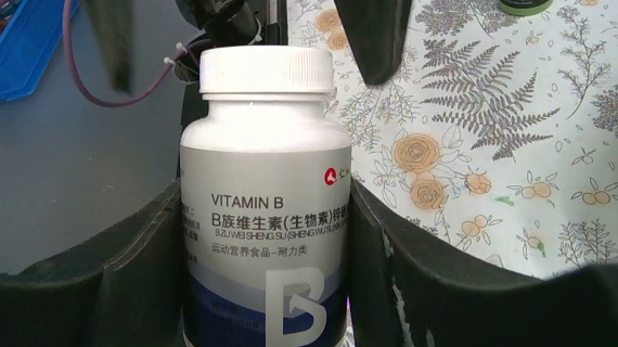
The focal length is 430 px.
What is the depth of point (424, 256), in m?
0.080
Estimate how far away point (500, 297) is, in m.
0.046
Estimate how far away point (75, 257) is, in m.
0.080
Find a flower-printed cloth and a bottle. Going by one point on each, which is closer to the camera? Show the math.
Flower-printed cloth: at (487, 143), depth ≈ 35.4 cm
Bottle: at (266, 177), depth ≈ 10.4 cm
Comparison: 10.4 < 35.4
Closer to the camera: bottle
